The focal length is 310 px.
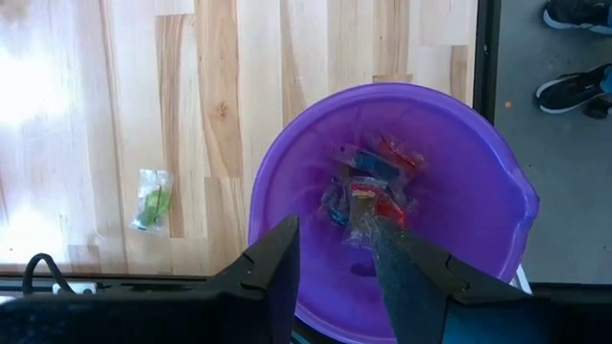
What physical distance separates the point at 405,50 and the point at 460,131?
0.480 ft

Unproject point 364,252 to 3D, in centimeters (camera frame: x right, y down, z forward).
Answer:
(5.2, 7.2, 28.6)

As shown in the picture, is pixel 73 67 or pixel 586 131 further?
pixel 586 131

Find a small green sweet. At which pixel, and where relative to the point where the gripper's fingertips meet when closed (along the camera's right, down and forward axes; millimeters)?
(151, 199), offset (-181, 7, 225)

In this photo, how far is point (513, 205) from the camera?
178mm

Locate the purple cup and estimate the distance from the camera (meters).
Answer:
(459, 191), 0.229 meters

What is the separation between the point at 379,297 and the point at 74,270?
351 millimetres

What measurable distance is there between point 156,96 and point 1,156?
19.9 cm

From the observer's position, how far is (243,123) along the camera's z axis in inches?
12.57

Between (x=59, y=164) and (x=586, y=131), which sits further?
(x=586, y=131)

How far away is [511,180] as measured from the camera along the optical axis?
0.175m

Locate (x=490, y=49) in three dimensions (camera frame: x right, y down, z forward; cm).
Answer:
(17.1, -11.9, 28.9)

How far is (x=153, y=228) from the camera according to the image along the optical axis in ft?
1.125

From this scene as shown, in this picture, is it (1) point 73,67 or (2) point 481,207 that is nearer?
(2) point 481,207

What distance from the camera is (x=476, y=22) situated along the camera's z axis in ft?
0.944

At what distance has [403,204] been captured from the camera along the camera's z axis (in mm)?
284

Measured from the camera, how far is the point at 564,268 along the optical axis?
43.37 inches

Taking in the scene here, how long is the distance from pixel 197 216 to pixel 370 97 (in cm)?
24.2

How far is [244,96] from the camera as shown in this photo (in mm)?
315
